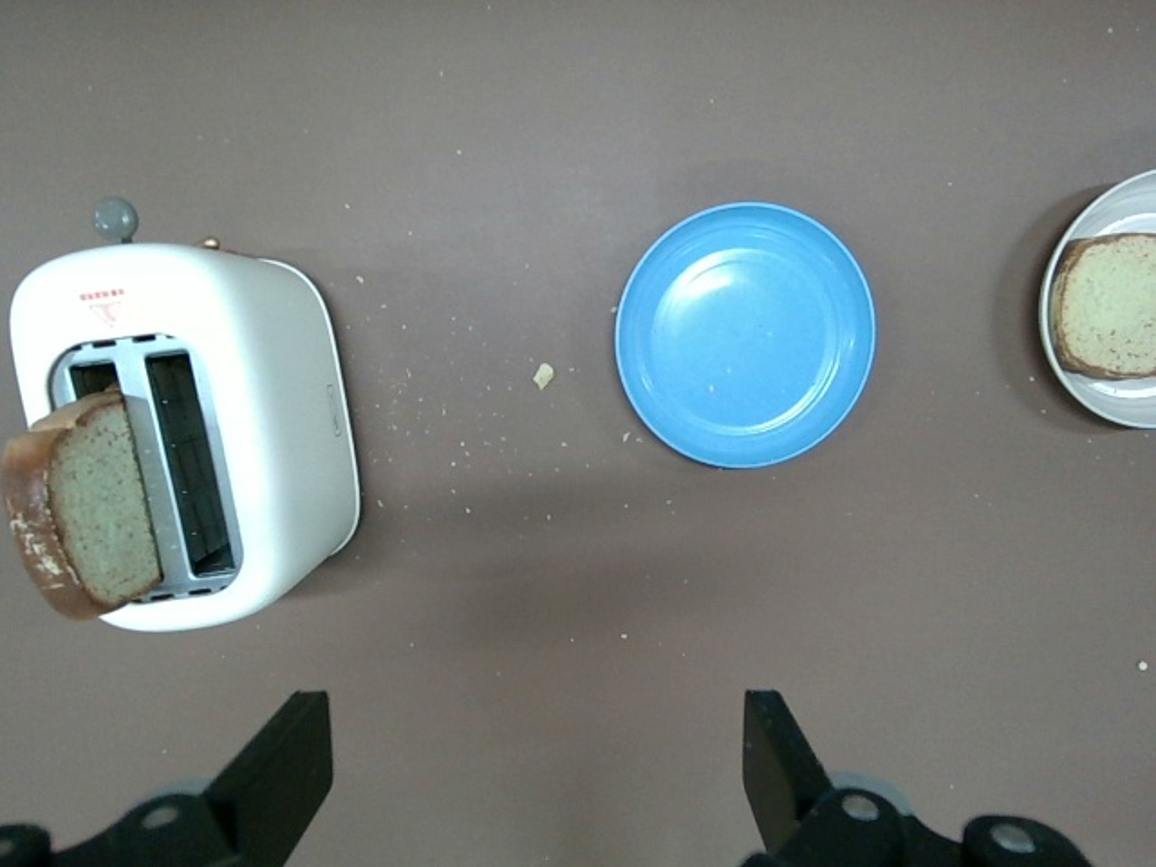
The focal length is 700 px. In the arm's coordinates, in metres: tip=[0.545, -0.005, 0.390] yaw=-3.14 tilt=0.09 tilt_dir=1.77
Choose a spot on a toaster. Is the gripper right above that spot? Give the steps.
Toaster: at (271, 418)
Spot straight below the gripper: (562, 431)
Error right in the picture ≈ -0.166 m
Error up in the picture ≈ 0.035 m
Picture right, in the arm's axes = (cos(yaw), sin(yaw)) = (cos(-3.14), sin(-3.14)) = (-1.000, -0.002)
Picture up, in the arm's axes = (-sin(yaw), cos(yaw)) = (0.002, -1.000)
Move = error right × picture right + error up × picture up = -0.166 × (-1.000, -0.002) + 0.035 × (0.002, -1.000) = (0.166, -0.035) m
New position = tip + move = (0.545, -0.005) + (0.166, -0.035) = (0.711, -0.040) m
Distance to move = √(0.166² + (-0.035)²) = 0.170 m
Lined up (within 0.02 m)? 0.170 ≥ 0.02, so no
